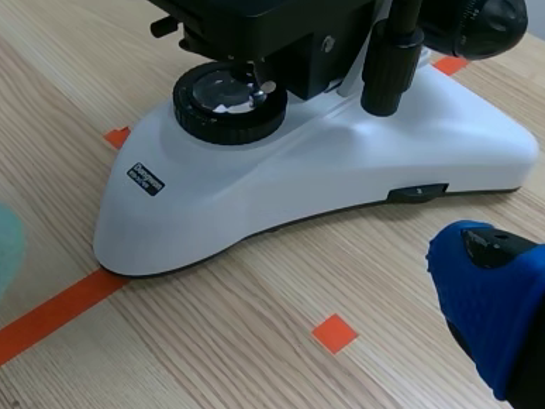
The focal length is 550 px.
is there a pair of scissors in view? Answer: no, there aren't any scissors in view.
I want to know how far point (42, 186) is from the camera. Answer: 37.5 centimetres
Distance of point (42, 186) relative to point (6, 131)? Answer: 6.8 centimetres
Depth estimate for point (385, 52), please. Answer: 28.4 centimetres
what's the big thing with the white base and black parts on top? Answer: it's a microscope.
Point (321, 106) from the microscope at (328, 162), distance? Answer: 3.6 centimetres
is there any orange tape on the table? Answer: yes, there are orange strips and patches of tape on the table.
